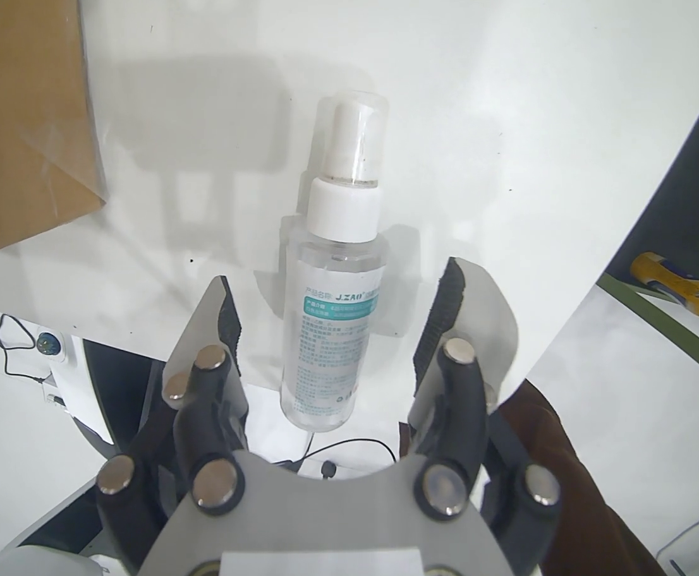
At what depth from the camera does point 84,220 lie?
0.14 metres

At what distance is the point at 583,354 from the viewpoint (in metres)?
0.94

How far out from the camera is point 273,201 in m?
0.13

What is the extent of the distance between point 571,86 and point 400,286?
0.341 feet

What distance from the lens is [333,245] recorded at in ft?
0.35

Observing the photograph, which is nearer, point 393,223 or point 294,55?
point 294,55

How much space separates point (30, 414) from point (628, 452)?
2.52 m

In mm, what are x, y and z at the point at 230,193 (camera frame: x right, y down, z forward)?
(-55, -42, 132)

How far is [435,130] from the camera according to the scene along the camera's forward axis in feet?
0.38

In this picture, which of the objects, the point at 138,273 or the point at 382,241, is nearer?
the point at 382,241

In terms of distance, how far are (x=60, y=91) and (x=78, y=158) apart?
2.5cm

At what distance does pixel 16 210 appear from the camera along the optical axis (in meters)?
0.09

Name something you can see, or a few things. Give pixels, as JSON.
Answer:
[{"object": "clear spray bottle", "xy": [341, 210]}]

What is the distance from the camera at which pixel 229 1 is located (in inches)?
3.87

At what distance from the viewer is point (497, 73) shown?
0.350 ft

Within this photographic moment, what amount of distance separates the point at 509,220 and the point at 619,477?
173.5 centimetres

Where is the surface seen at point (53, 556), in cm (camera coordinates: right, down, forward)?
(-38.8, 35.4, 33.6)

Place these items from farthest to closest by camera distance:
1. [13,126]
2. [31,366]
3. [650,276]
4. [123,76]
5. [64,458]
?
[64,458]
[31,366]
[650,276]
[123,76]
[13,126]
